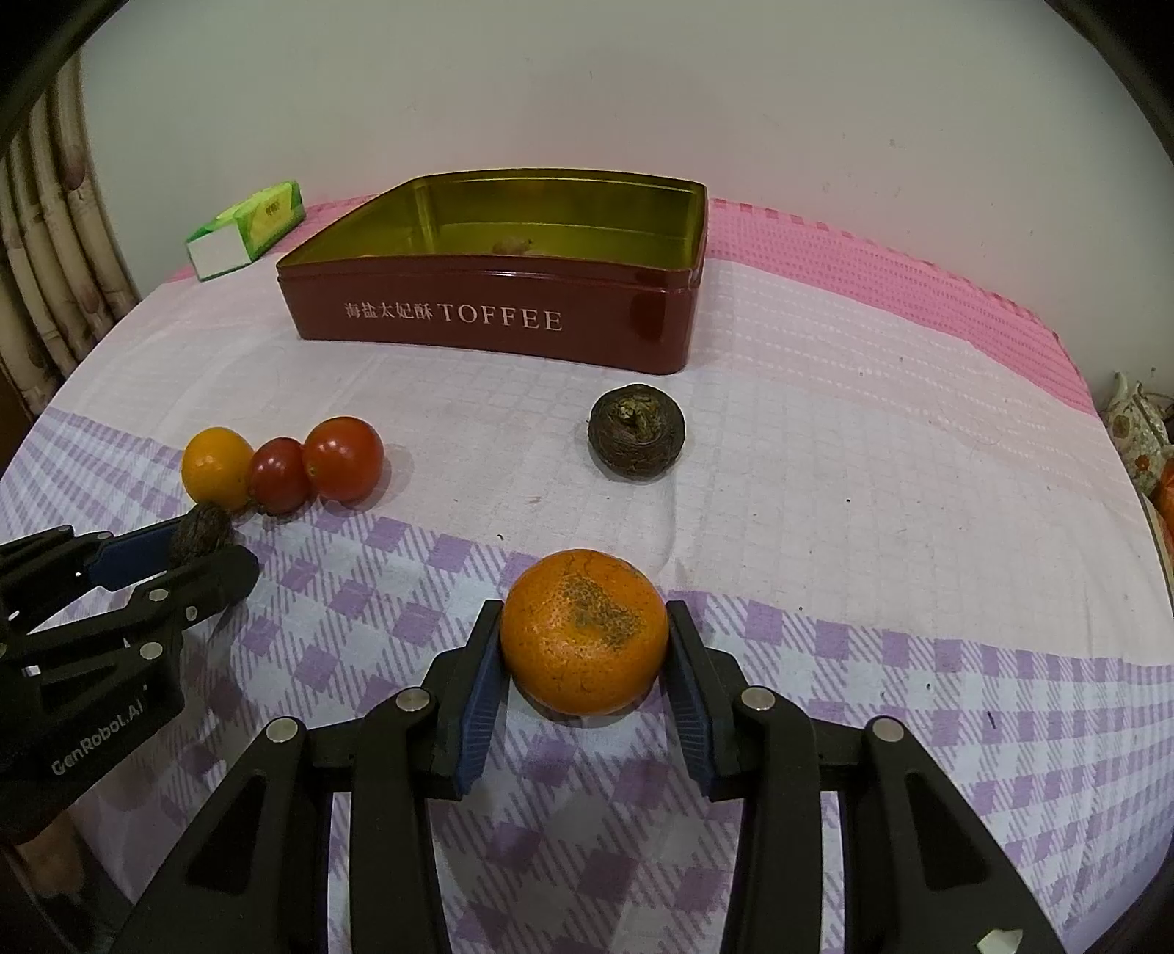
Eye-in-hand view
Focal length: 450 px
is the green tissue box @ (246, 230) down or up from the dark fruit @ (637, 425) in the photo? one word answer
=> up
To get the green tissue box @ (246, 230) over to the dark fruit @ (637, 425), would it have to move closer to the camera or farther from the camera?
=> closer
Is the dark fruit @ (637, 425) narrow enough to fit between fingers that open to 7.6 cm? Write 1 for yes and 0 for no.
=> 1
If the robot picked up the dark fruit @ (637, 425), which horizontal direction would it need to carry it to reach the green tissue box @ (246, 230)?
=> left
